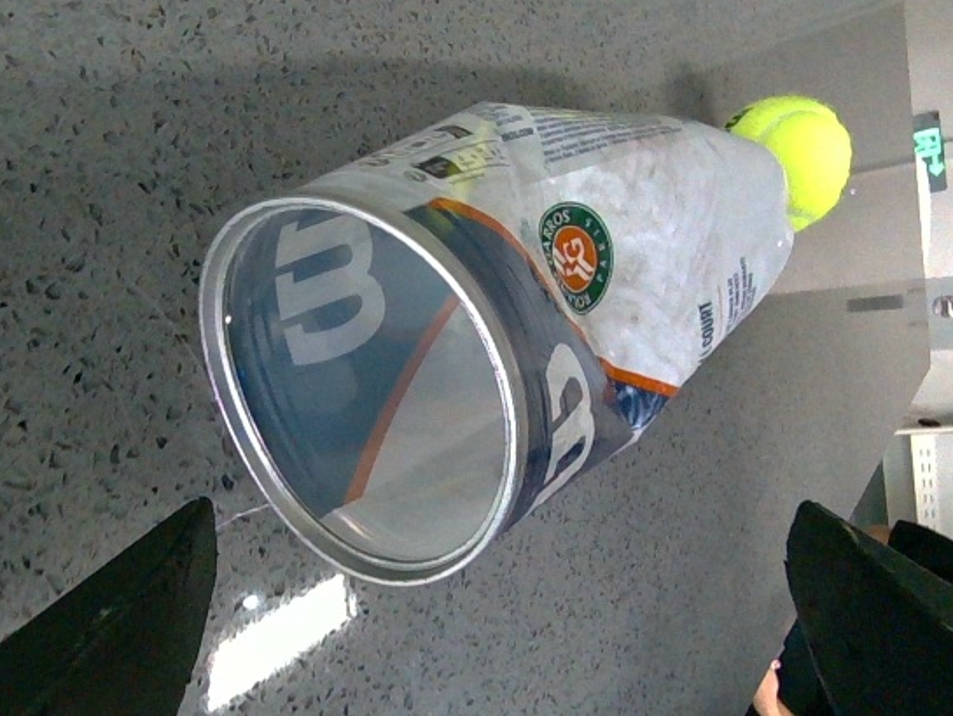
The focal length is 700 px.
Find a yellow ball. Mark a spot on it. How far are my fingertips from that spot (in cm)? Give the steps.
Where the fingertips would meet: pixel (492, 530), depth: about 10.2 cm
Yellow ball: pixel (799, 128), depth: about 31.9 cm
Ahead = object depth - fingertip depth = 31.9 - 10.2 = 21.7 cm
Right of the fingertips: about 16.1 cm
Down from the fingertips: about -13.8 cm
Total distance = sqrt(ahead^2 + right^2 + down^2) = sqrt(21.7^2 + 16.1^2 + (-13.8)^2) = 30.3 cm
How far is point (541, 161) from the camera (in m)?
0.150
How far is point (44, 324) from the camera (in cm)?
12.7
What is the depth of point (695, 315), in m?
0.188
